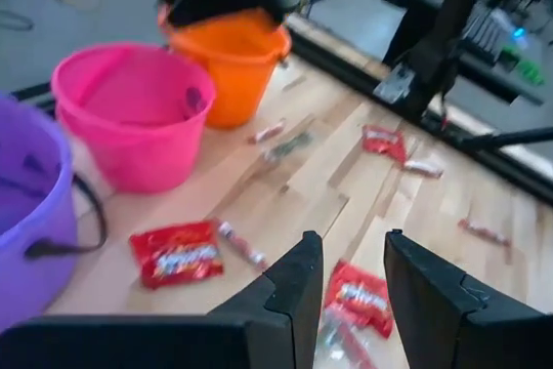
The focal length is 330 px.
If you pull the purple bucket near x=33, y=142 toward the centre of the photo, on which side of it are you, left or right? -> right
Would the purple bucket near x=33, y=142 be left of centre in a horizontally flipped copy of this image? -> no
